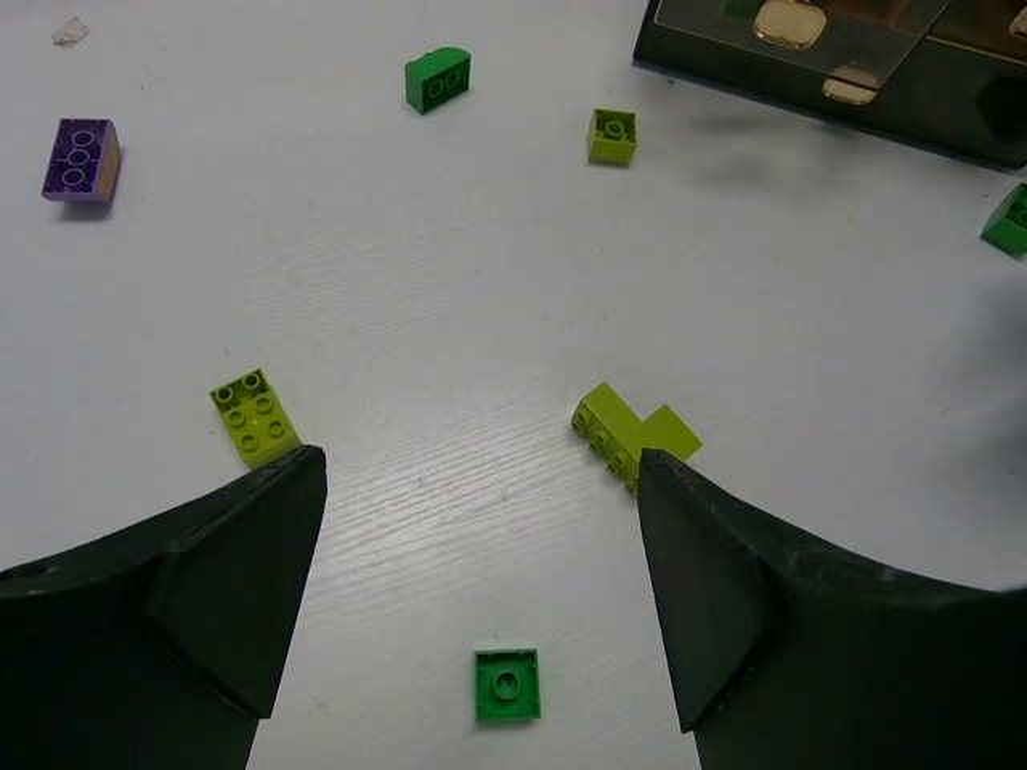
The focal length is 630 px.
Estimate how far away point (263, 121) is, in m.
0.459
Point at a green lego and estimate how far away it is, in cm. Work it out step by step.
Pixel: (254, 417)
Opposite edges: (228, 432), (280, 406)
Span in pixels = √((280 − 228)² + (432 − 406)²) = 58 px
Physical span ≈ 3.1 cm
Distance = focal length × physical span ÷ span in pixels = 630 × 3.1 ÷ 58 = 33.7 cm
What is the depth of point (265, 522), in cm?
11.3
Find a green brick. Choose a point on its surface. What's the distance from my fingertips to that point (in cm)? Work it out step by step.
Where the fingertips would meet: pixel (478, 462), depth ≈ 14.9 cm
Green brick: pixel (507, 697), depth ≈ 30.4 cm
Ahead = object depth − fingertip depth = 30.4 − 14.9 = 15.5 cm
Right of the fingertips ≈ 0.9 cm
Down from the fingertips ≈ 13.2 cm
Total distance = √(ahead² + right² + down²) = √(15.5² + 0.9² + 13.2²) = 20.4 cm
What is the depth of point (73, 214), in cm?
41.3
